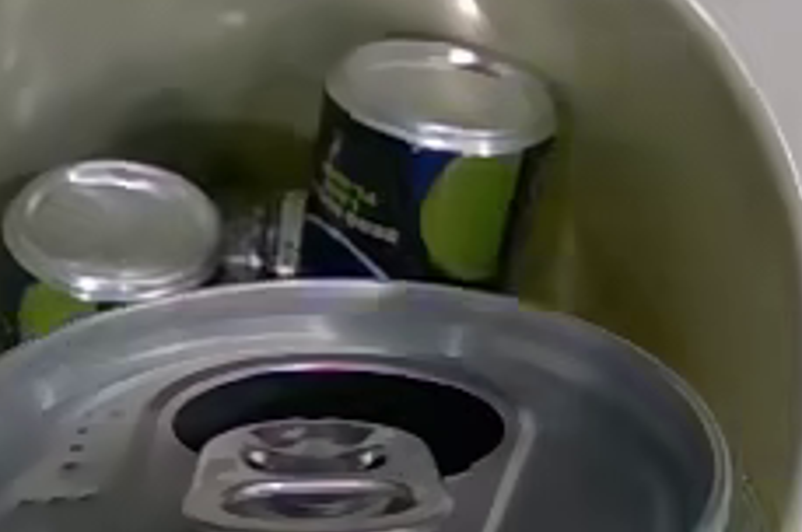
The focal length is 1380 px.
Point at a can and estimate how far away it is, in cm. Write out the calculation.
Position in the image: (404, 159)
Edge pixels: (317, 151), (536, 173)
Span in pixels = √((536 - 317)² + (173 - 151)²) = 220 px
Real span ≈ 4.9 cm
Depth = focal length · real span / span in pixels = 1380 · 4.9 / 220 = 30.7 cm
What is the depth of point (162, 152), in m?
0.366
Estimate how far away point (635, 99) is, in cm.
29.0
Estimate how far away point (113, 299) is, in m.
0.308
